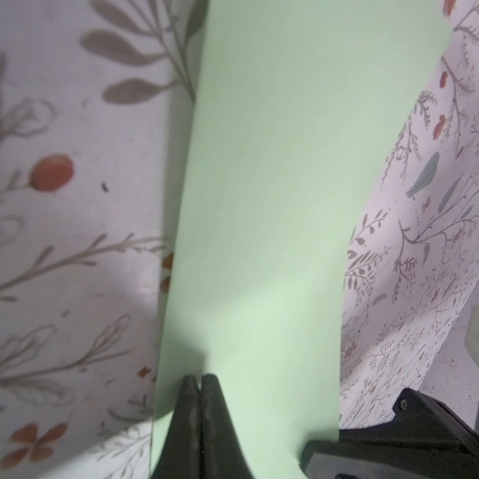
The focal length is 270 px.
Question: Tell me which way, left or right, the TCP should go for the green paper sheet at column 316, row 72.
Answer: Right

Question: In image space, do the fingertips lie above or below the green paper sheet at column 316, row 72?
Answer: Below

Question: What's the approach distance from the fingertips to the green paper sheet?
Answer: Approximately 2.5 cm

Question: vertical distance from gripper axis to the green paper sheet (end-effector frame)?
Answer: 9.3 cm up

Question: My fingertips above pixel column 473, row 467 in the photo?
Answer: Yes

